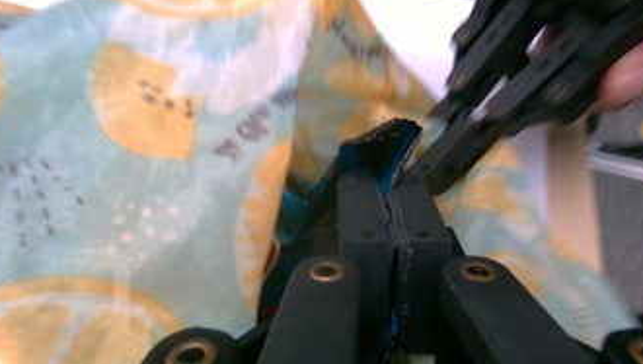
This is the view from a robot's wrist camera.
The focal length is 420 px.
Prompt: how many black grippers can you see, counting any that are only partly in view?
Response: two

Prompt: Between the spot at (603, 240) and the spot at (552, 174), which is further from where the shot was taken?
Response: spot at (603, 240)

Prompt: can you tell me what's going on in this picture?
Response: a black gripper is pinching the jagged edge of a shiny blue packet next to a lemon-print cloth, with another black gripper and part of a hand at the upper right.

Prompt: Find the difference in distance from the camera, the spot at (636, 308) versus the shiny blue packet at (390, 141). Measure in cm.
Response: 81.7

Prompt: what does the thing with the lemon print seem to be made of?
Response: thin fabric

